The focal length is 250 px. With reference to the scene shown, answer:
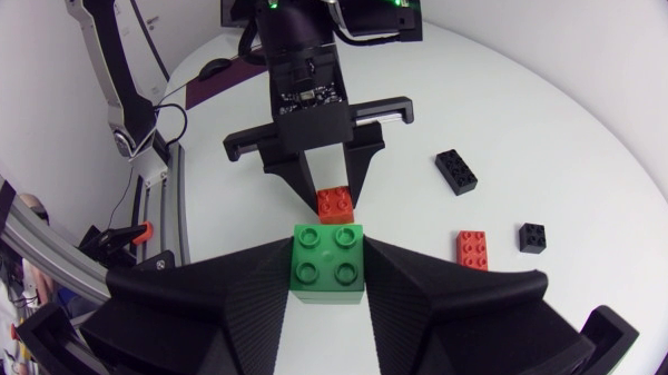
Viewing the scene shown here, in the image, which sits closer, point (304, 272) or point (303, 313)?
point (304, 272)

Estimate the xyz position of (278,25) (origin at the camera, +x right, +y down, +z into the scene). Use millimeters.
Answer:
(-37, -110, 143)

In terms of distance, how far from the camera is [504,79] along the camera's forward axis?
1.512ft

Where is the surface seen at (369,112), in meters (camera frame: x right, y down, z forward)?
(0.028, -0.060, 0.196)

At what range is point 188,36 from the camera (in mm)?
2030

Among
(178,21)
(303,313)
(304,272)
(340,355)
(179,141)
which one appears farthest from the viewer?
(178,21)

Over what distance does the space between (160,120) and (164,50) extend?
90.83 inches

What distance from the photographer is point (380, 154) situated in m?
0.372

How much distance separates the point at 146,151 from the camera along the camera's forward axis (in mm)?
338

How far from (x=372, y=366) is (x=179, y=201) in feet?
1.179

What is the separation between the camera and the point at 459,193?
0.982 ft

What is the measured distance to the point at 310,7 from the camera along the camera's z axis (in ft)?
0.463

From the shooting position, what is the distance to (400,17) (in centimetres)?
13.8

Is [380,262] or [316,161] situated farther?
[316,161]

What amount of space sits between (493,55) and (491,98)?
26.8 centimetres

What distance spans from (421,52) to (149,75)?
2845 mm

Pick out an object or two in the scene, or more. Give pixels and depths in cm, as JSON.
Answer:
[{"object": "long black brick", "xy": [457, 170], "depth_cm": 30.6}, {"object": "single dark green brick", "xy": [327, 260], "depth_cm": 10.9}]

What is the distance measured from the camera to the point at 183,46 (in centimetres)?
207.6
